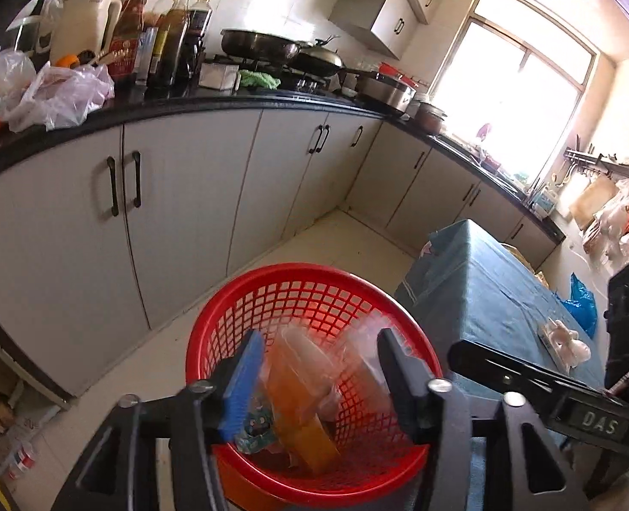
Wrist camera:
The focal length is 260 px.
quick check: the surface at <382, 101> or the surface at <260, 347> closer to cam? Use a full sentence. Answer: The nearer to the camera, of the surface at <382, 101> and the surface at <260, 347>, is the surface at <260, 347>.
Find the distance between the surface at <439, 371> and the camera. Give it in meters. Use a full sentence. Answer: In this image, the depth of the surface at <439, 371> is roughly 0.203 metres.
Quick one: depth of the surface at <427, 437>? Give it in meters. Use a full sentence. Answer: The surface at <427, 437> sits 0.058 metres from the camera.
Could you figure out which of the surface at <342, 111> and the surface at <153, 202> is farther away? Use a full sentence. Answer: Measured from the camera, the farther of the surface at <342, 111> and the surface at <153, 202> is the surface at <342, 111>.
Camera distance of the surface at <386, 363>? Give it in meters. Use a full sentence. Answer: In this image, the depth of the surface at <386, 363> is roughly 0.101 metres.
